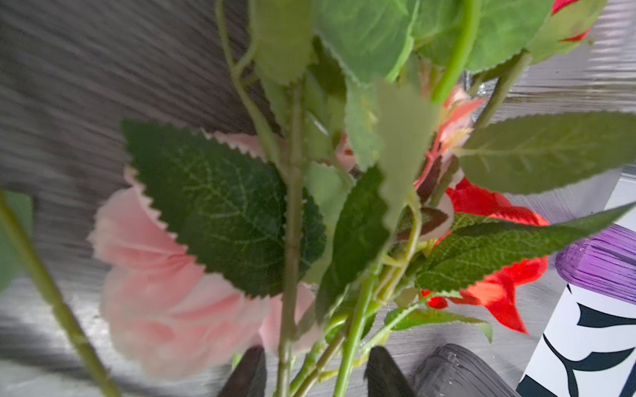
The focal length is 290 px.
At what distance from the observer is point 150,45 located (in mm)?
82

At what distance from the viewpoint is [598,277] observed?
0.437 metres

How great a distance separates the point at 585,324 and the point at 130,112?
0.866 meters

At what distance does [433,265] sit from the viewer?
0.345 feet

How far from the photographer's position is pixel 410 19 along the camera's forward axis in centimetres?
6.9

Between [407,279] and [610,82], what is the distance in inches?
5.27

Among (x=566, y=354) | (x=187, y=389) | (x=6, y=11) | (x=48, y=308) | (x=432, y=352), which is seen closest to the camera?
(x=6, y=11)

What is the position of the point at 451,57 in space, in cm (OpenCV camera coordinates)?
(3.7, -3.7, 8.1)

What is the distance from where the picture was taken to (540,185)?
86 millimetres

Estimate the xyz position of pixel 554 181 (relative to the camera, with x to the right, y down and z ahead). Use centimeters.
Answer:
(6.8, -0.5, 8.4)

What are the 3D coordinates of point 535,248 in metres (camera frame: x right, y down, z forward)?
(0.069, 0.015, 0.092)

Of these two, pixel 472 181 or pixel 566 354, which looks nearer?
pixel 472 181

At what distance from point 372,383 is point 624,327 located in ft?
2.603

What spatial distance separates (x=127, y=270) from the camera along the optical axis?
70 millimetres

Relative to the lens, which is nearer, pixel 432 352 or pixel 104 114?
pixel 104 114

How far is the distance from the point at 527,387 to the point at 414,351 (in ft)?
2.026

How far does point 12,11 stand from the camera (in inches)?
2.56

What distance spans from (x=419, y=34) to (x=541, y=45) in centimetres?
6.6

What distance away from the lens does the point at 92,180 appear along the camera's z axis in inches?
3.24

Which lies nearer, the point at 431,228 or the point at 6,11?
the point at 6,11

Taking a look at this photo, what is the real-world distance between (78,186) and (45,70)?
0.029 metres

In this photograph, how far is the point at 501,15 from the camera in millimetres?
85

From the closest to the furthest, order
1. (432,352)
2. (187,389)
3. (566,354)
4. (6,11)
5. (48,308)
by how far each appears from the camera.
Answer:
1. (6,11)
2. (48,308)
3. (187,389)
4. (432,352)
5. (566,354)
